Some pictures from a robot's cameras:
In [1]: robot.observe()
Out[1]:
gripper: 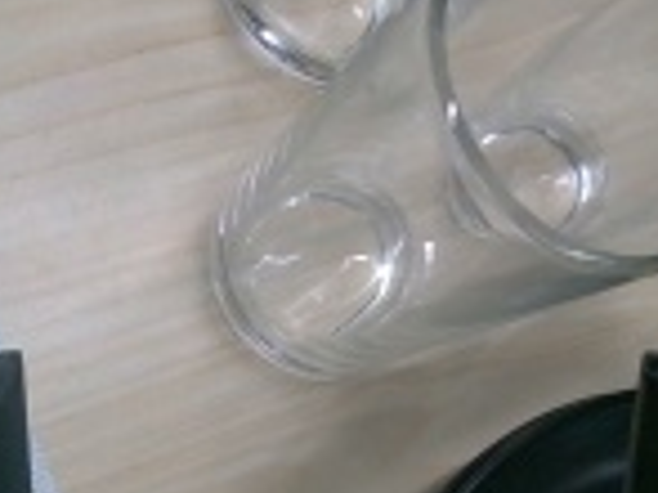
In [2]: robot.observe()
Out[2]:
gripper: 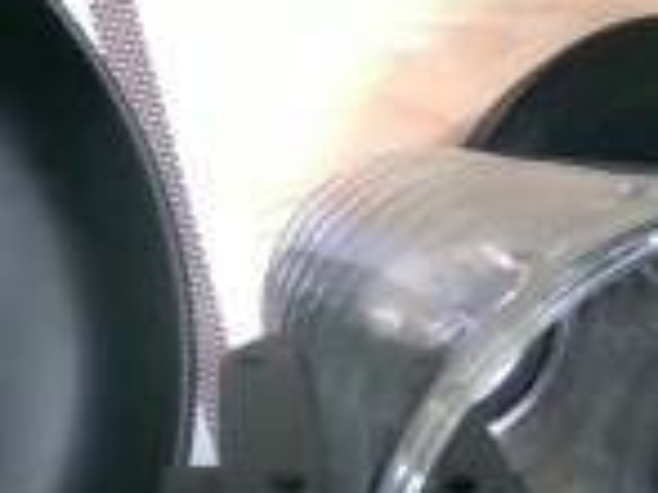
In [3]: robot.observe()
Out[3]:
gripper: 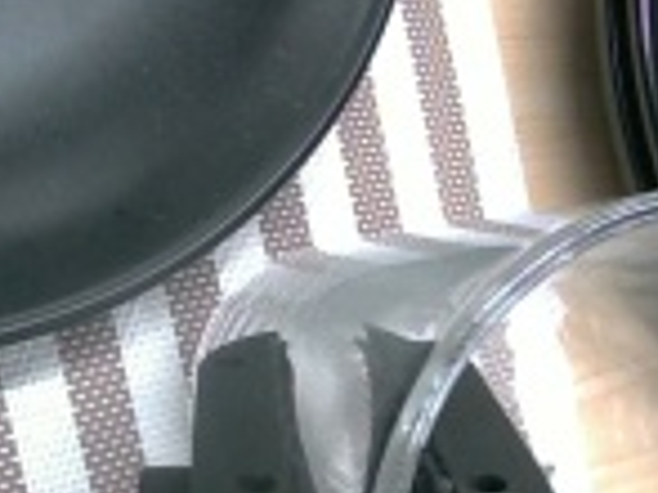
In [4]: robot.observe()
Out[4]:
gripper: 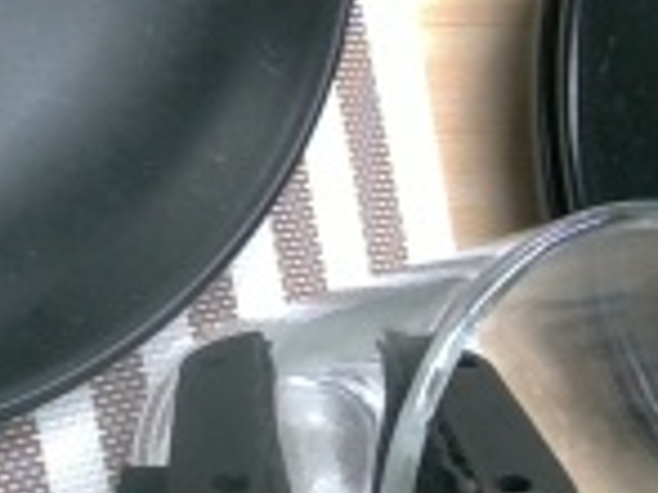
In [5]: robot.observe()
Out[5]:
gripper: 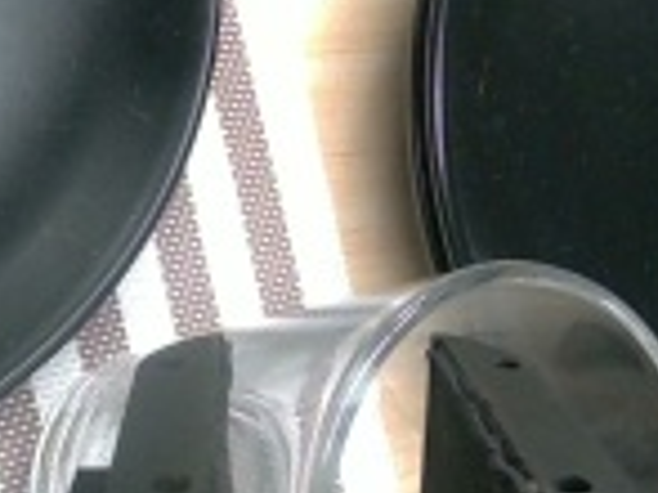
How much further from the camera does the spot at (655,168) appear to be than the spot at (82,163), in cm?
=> 10.6 cm.
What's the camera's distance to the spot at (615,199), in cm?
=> 27.8 cm.
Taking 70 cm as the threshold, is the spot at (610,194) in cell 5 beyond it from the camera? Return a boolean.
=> False
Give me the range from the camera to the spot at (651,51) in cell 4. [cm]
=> 25.8 cm.
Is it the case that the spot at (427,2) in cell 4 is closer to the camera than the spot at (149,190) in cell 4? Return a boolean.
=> False
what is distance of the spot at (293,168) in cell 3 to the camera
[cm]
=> 16.7 cm.
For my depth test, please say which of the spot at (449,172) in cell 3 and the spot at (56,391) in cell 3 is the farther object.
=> The spot at (449,172) in cell 3.
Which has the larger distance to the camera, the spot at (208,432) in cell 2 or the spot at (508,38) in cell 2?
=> The spot at (508,38) in cell 2.
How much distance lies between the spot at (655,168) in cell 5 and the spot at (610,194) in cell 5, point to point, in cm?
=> 2.2 cm.
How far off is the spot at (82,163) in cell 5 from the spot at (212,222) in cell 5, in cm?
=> 4.2 cm.
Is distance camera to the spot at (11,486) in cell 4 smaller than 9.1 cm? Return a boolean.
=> False
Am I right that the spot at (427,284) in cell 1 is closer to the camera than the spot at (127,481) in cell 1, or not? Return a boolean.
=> True
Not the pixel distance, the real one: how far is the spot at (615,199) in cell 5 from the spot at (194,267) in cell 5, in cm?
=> 12.6 cm.
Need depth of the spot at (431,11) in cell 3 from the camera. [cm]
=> 22.5 cm.
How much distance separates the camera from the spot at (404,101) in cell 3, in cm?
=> 21.8 cm.
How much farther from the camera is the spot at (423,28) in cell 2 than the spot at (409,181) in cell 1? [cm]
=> 12.1 cm.
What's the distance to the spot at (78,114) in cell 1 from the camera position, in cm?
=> 23.5 cm.
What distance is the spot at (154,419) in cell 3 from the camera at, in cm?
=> 17.7 cm.
